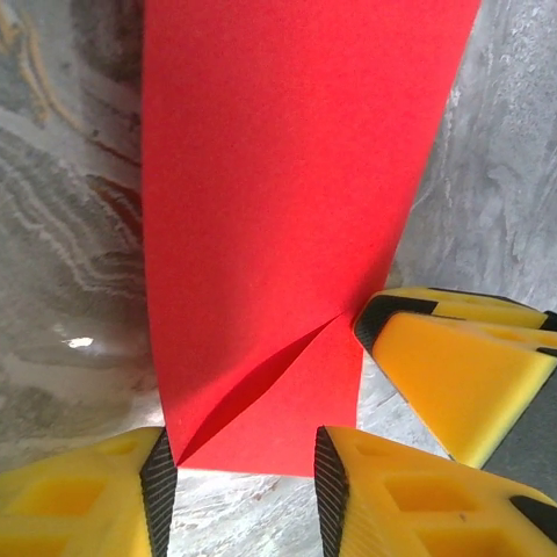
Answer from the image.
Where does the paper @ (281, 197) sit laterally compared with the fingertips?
Right by 0.007 meters

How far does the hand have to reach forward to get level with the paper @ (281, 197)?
0.025 meters

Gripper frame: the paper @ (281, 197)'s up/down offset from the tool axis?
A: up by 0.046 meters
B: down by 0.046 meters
A: up by 0.046 meters

